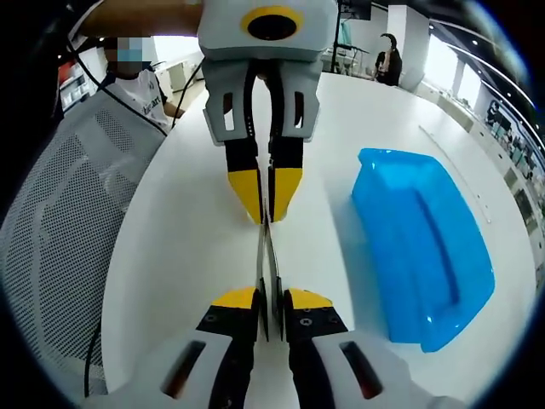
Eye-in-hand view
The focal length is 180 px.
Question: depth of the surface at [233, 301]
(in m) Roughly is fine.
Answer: 0.09 meters, roughly.

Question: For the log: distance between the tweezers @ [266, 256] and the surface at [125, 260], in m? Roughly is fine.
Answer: Roughly 0.15 meters.

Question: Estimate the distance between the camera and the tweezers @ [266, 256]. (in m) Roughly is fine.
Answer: Roughly 0.14 meters from the viewpoint.

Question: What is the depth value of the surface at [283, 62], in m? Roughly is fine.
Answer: It's 0.09 meters away.

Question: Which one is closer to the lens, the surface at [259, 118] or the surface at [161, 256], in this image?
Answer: The surface at [161, 256] is closer to the camera.

